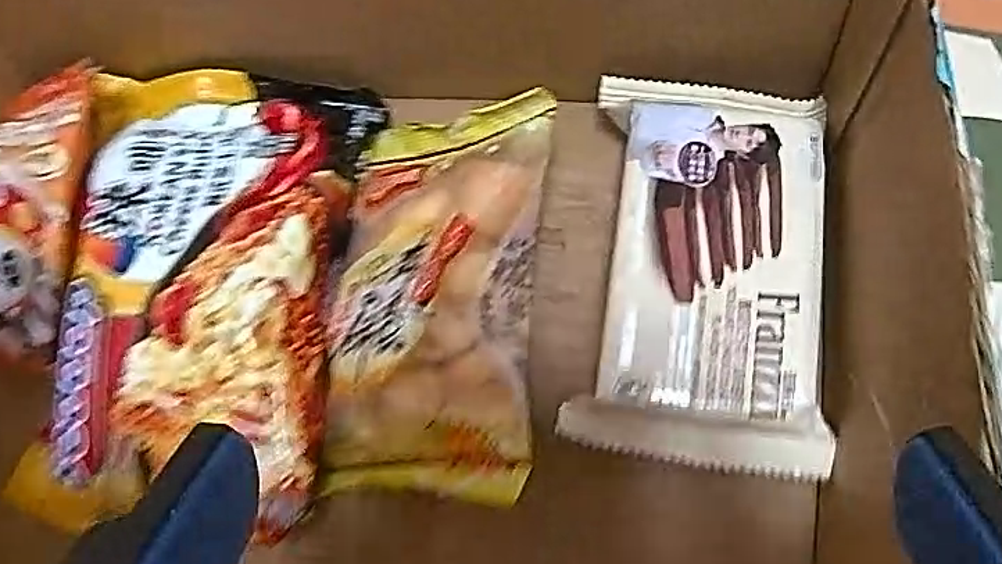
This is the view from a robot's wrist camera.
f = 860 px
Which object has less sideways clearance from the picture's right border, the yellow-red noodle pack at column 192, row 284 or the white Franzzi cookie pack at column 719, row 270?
the white Franzzi cookie pack
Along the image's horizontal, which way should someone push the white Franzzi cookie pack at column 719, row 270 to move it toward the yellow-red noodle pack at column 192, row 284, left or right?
left
